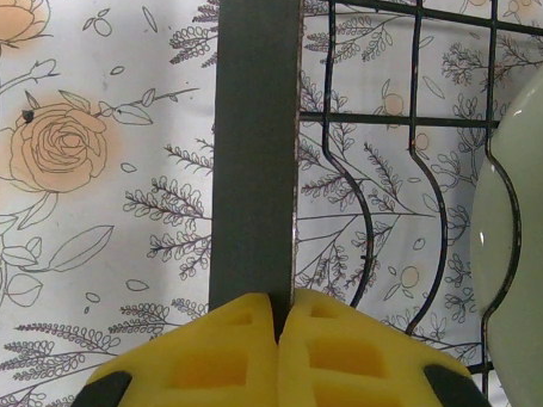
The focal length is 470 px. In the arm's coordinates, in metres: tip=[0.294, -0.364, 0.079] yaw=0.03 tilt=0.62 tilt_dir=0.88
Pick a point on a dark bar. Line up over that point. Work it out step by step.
Dark bar: pixel (235, 258)
Where the gripper would land: (192, 254)
Offset right in the image ≈ 0.000 m
Offset up in the image ≈ 0.007 m
Image right, in the arm's axes = (cos(yaw), sin(yaw)) = (cos(0.03), sin(0.03)) = (1.000, 0.030)
Image up, in the arm's axes = (-sin(yaw), cos(yaw)) = (-0.030, 1.000)
Move = offset right × image right + offset up × image up = 0.000 × (1.000, 0.030) + 0.007 × (-0.030, 1.000) = (0.000, 0.007) m
Target = tip + move = (0.294, -0.364) + (0.000, 0.007) = (0.294, -0.357) m
Length of the move = √(0.000² + 0.007²) = 0.007 m
Lined up before moving (within 0.02 m)? 0.007 < 0.02, so yes
